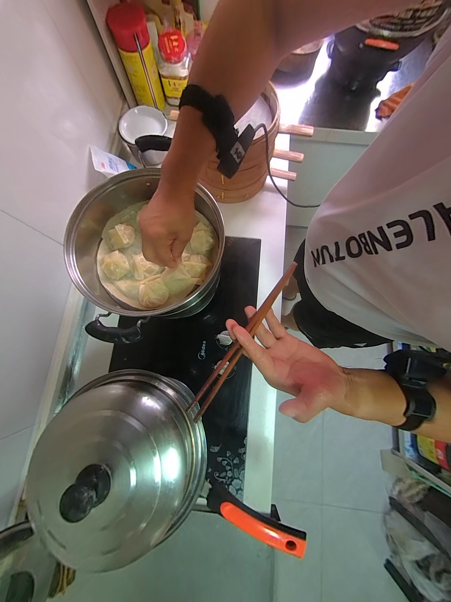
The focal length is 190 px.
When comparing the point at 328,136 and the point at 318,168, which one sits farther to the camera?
the point at 318,168

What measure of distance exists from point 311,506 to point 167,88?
200.6cm

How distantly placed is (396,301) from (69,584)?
2.940ft

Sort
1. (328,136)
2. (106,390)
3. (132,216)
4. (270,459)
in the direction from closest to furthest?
(106,390) < (132,216) < (270,459) < (328,136)

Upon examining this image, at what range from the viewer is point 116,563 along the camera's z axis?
11.19 inches

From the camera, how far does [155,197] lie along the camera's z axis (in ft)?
1.005

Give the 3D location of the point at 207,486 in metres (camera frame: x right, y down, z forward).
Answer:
(-0.034, 0.353, 0.372)

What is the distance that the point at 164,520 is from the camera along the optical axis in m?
0.311

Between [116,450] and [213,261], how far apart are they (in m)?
0.376

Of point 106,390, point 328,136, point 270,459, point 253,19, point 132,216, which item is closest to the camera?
point 253,19

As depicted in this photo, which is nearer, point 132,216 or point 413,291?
point 413,291

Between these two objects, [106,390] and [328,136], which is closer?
[106,390]

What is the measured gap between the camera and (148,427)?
0.326 metres

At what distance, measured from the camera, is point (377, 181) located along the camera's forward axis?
0.228 meters

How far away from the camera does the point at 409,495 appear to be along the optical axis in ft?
3.300

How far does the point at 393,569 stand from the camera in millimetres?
949

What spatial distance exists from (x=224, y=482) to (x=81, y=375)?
1.617 feet

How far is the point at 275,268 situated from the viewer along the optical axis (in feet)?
2.006

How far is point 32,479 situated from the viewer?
32.1 centimetres

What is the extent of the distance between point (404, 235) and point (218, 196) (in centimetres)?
54.4

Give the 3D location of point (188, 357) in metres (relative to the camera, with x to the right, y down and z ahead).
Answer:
(-0.135, 0.203, 0.707)

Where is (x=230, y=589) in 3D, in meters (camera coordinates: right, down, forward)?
(0.013, 0.769, 0.519)

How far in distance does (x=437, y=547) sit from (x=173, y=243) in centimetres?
159.6
